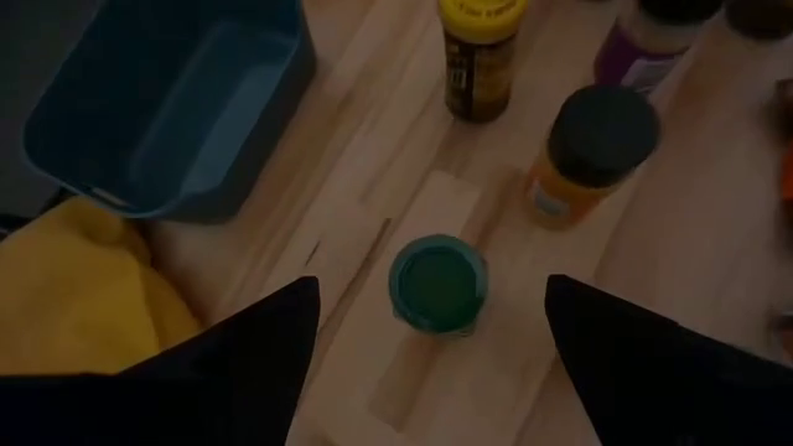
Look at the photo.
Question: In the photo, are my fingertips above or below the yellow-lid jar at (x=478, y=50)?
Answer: below

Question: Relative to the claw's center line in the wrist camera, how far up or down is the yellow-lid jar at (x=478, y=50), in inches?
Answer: up: 2.8 in

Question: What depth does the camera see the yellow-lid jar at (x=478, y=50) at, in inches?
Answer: around 8.8 in

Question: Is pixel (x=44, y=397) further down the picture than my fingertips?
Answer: yes

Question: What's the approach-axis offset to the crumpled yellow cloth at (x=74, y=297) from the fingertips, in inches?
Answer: around 5.9 in

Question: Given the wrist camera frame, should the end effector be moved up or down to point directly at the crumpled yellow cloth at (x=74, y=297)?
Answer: down

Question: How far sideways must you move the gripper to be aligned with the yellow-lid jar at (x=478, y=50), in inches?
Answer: right: 1.3 in

